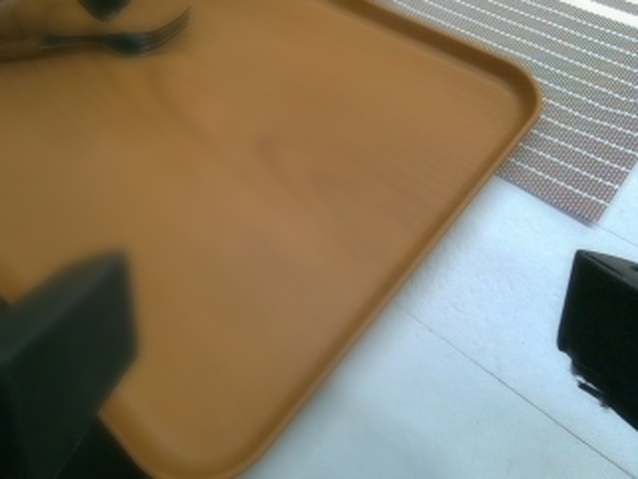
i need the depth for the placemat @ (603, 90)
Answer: 24.6 cm.
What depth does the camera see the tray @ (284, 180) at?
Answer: 22.4 cm.
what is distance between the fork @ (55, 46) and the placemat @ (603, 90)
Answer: 34.7 cm.
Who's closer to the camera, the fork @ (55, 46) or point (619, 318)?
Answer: Point (619, 318).
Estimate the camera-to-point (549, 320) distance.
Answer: 18.5 cm.
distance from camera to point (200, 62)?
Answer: 27.4 cm.
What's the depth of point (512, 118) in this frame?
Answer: 23.3 cm.
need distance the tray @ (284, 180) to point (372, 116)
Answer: 6.3 cm.
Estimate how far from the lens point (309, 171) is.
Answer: 22.6 cm.
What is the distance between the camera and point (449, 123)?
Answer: 23.6 cm.
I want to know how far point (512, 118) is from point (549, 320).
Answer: 11.0 cm.
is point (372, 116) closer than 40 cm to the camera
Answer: Yep.
